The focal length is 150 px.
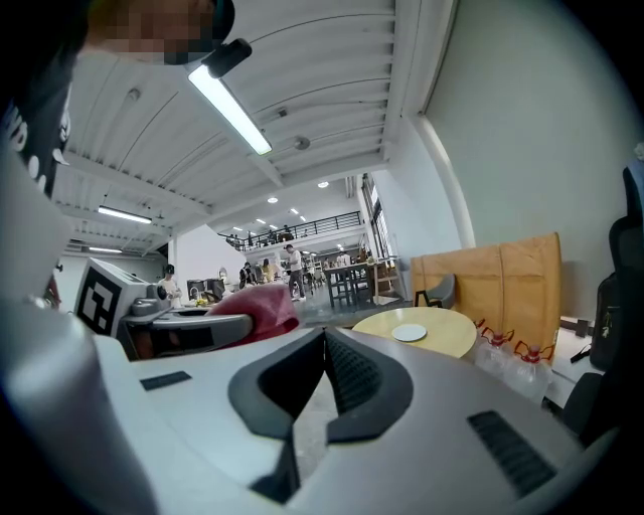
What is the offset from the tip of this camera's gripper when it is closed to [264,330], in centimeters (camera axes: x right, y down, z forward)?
(-5.8, 3.4, 4.2)

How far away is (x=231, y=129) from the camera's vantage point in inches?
47.77

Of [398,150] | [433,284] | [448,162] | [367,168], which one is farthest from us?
[367,168]

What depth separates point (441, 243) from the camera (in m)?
1.423

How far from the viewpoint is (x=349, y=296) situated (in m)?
3.116

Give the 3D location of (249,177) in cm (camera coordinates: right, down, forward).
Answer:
(-136.7, -136.3, 245.1)

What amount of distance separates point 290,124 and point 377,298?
2.993 metres

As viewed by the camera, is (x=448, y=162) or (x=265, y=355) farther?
(x=448, y=162)

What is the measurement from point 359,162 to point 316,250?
303.1 cm

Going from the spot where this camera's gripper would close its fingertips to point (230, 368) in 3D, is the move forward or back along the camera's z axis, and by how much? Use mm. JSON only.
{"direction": "back", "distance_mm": 59}

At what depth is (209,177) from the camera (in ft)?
6.935

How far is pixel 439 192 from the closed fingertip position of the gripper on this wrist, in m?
1.789

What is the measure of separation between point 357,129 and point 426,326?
248.2 centimetres

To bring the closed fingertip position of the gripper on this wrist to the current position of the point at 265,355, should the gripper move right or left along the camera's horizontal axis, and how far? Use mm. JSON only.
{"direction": "left", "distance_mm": 22}

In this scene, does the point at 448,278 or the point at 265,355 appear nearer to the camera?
the point at 265,355

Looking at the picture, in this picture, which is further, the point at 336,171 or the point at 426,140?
the point at 336,171

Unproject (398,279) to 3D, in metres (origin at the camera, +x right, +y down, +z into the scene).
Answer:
(1.313, 0.482, 2.427)

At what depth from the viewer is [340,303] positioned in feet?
10.645

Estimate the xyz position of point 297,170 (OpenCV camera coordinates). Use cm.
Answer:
(-48.5, -151.9, 260.5)

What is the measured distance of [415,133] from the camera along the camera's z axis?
4.281 ft

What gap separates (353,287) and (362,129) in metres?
2.802

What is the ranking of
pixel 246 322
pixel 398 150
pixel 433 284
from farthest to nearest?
pixel 398 150
pixel 433 284
pixel 246 322

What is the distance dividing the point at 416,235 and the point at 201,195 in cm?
403.8

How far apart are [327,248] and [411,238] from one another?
2895 millimetres

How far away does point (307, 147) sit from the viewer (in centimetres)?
161.4

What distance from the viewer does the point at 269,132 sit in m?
1.626

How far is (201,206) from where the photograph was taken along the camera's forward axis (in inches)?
108.75
